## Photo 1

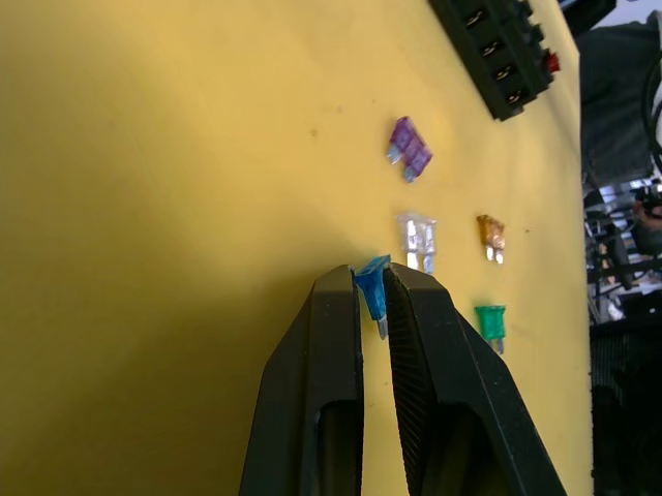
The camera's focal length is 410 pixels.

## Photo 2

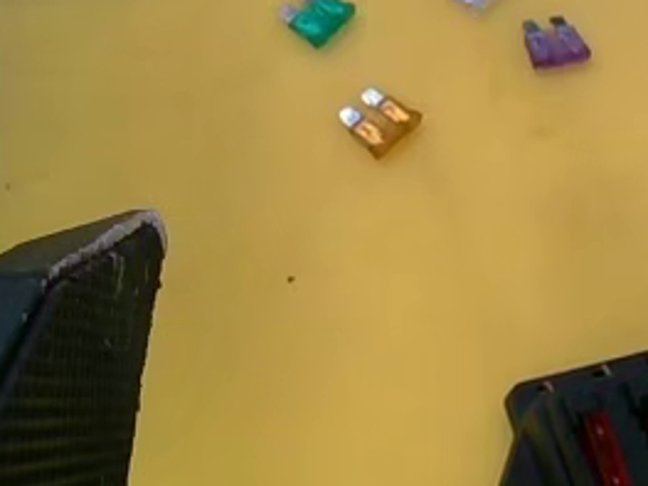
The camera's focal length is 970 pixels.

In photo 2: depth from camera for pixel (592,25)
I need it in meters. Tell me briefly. 0.299 meters.
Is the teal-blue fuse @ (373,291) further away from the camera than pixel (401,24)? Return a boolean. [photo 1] false
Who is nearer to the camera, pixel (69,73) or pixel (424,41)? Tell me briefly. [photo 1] Pixel (69,73), it seems.
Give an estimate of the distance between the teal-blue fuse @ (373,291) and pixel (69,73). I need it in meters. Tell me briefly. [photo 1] The distance is about 0.076 meters.
